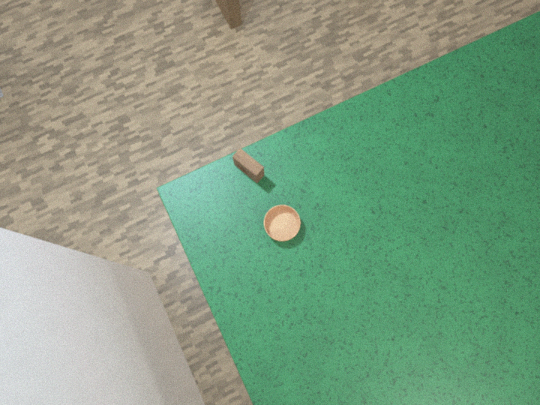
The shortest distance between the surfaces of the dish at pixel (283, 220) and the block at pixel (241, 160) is 73 mm.
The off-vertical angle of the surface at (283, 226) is 90°.
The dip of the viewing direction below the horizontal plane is 76°.
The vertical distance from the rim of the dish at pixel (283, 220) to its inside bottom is 25 mm.
